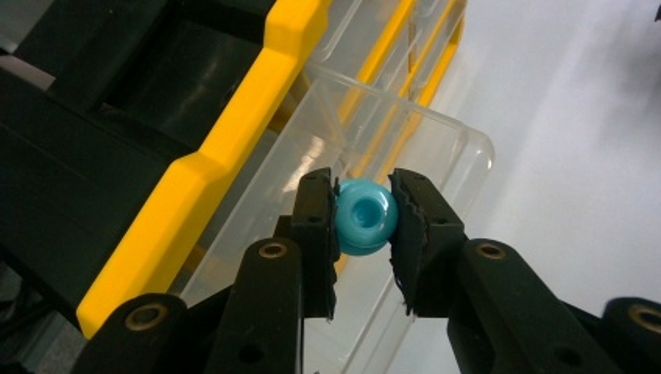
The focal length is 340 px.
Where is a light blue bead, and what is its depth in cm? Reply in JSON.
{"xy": [365, 214], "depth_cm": 9.9}
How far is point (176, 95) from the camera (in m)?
0.143
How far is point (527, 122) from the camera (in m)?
0.415
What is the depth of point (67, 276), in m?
0.119
